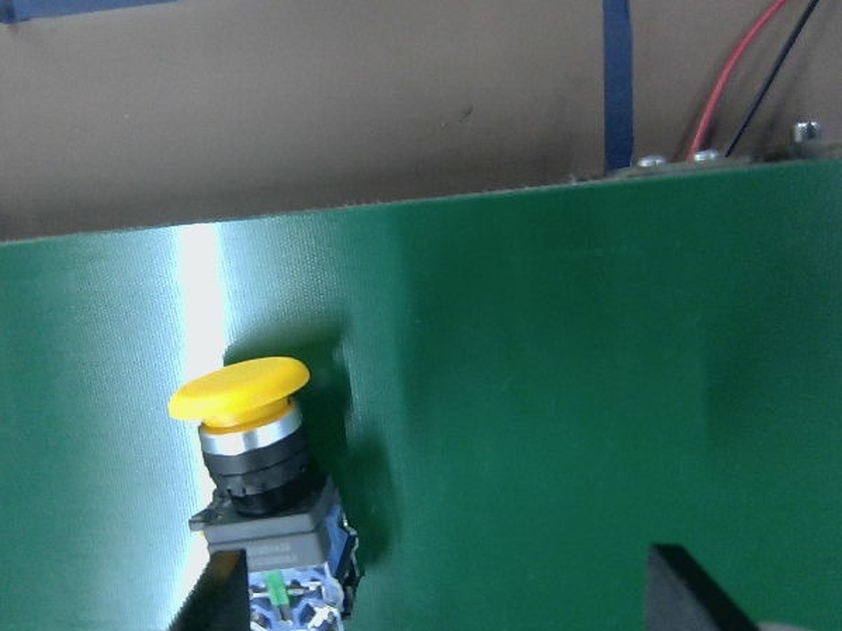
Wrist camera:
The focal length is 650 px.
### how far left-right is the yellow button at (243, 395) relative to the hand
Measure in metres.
Roughly 0.052 m left.

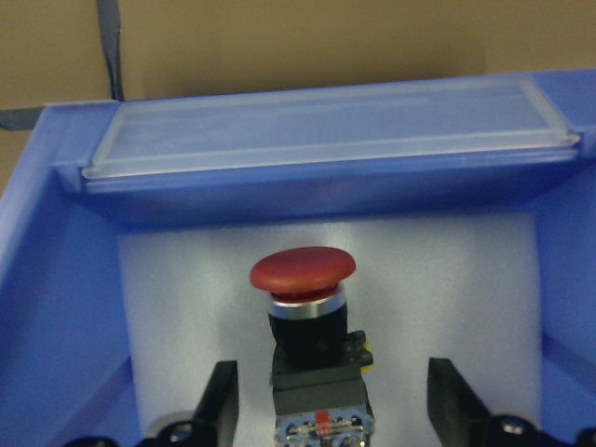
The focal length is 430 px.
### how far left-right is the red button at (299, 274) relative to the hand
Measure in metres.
Roughly 0.012 m left.

